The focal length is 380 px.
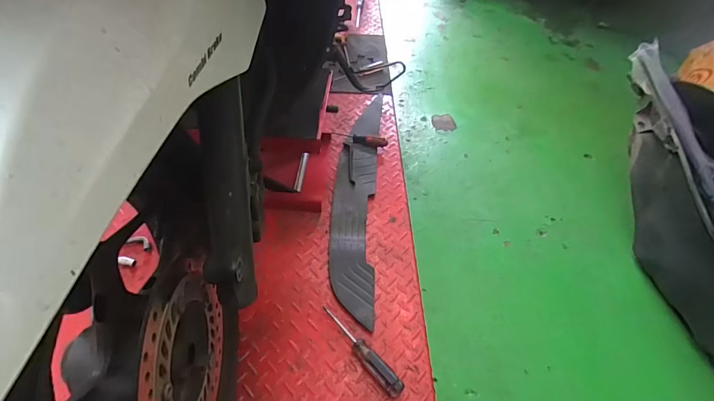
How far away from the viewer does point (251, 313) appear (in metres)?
0.680

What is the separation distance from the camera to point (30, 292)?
0.491 ft

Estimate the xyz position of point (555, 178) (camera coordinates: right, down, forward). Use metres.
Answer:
(0.578, -0.064, 1.122)

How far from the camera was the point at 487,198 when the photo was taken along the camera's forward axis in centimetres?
107.6

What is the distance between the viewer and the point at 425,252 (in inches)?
36.86

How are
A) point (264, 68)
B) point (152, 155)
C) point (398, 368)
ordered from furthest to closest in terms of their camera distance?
point (398, 368) > point (264, 68) > point (152, 155)

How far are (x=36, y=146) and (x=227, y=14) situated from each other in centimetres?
16.8

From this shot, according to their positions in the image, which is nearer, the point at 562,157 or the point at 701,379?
the point at 701,379

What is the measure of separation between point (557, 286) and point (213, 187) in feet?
2.748

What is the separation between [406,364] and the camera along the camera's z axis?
2.108 feet

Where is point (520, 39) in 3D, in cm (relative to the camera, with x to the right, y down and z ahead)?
(68.9, -67.8, 161.8)

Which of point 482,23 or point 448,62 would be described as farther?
point 482,23

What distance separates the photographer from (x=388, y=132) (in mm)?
1005

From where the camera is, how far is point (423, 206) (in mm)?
1035

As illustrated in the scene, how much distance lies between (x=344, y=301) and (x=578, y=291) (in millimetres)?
566

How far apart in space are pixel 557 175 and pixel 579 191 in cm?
9.7

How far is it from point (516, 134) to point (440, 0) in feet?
3.127

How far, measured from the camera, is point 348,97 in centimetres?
108.9

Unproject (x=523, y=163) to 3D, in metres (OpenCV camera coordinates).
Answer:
(0.503, -0.113, 1.163)

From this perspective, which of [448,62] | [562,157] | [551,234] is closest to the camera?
[551,234]

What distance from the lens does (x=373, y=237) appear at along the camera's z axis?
2.590ft

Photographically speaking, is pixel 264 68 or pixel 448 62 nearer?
pixel 264 68

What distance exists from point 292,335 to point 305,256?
0.520ft
